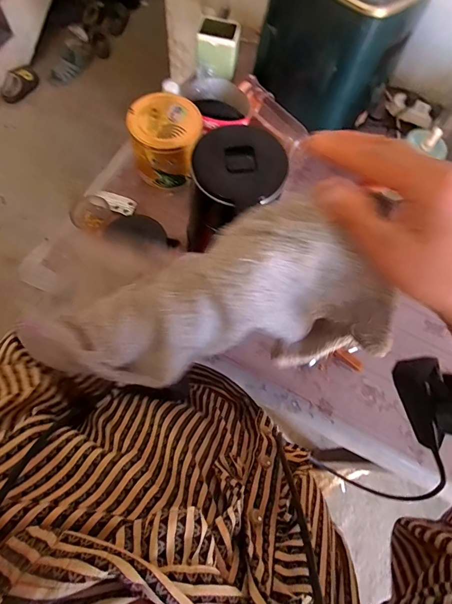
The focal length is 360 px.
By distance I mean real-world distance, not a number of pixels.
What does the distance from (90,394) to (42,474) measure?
0.385 ft

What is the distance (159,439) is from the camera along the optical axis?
0.299 m

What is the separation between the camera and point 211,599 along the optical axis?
187mm

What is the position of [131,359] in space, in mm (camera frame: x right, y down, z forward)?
(-83, 51, 315)

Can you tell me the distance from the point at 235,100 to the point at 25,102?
1726 millimetres

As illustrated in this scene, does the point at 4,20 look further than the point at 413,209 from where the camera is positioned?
Yes

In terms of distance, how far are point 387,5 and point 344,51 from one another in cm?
10.5

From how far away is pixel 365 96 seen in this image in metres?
0.781

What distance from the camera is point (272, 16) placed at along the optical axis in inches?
28.88

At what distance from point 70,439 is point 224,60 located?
2.700ft

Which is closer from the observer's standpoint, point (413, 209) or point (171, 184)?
point (413, 209)

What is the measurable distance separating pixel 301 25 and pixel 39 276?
74.5 centimetres

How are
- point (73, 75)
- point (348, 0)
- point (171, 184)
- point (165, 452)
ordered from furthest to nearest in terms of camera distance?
point (73, 75) → point (171, 184) → point (348, 0) → point (165, 452)

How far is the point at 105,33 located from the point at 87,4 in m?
0.253

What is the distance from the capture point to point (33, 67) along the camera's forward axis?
1.946m

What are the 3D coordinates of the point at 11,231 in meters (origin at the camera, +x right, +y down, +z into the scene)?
(-0.988, -0.326, 1.654)

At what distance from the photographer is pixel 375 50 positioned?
66.7 centimetres

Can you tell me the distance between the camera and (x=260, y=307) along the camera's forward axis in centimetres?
25.9

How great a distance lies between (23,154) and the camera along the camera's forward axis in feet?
5.846

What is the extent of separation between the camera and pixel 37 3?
73.45 inches

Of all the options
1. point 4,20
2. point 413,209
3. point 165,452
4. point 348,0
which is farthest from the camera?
point 4,20

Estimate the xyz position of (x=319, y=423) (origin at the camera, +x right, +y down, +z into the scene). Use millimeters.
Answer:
(167, 217, 641)
